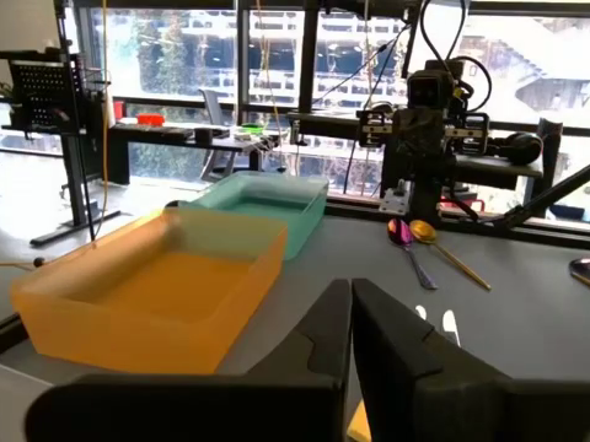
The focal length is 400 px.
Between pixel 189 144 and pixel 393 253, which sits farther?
pixel 189 144

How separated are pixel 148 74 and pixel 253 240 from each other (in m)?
3.42

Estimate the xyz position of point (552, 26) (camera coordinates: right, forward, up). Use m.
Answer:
(1.878, 2.814, 1.422)

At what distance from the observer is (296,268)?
1.804 ft

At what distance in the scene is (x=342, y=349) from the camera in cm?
6.5

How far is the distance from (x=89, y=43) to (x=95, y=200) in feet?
4.86

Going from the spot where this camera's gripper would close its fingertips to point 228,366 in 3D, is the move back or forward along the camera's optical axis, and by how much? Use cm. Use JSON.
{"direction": "forward", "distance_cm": 24.8}

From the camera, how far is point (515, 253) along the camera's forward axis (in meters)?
0.63

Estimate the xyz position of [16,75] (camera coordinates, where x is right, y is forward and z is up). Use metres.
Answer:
(-1.542, 2.255, 0.807)

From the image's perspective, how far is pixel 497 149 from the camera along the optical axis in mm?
1084

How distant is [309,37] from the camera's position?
1.29 meters

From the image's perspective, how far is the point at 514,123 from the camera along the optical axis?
3039 millimetres

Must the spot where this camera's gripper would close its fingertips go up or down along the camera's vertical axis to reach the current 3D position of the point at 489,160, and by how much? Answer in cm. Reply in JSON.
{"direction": "up", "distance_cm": 19.0}

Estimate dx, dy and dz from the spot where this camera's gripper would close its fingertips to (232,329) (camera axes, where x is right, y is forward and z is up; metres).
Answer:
(-0.073, 0.269, -0.083)

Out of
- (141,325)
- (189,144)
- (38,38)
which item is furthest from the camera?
(38,38)

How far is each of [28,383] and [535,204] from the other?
0.73 meters

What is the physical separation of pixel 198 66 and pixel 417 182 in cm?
310.1

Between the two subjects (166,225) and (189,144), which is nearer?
(166,225)

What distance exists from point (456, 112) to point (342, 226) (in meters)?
0.27

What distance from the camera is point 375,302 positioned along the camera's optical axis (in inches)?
3.44

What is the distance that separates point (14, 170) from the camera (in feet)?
12.11

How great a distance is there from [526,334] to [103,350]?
421 millimetres

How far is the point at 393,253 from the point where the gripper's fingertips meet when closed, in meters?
0.53

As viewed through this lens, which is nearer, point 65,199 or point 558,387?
point 558,387

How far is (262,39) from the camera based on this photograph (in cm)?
323.2

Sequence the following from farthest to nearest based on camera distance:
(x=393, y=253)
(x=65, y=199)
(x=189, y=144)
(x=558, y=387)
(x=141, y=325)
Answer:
1. (x=65, y=199)
2. (x=189, y=144)
3. (x=393, y=253)
4. (x=141, y=325)
5. (x=558, y=387)

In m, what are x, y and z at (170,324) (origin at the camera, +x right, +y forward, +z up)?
(-0.095, 0.308, -0.080)
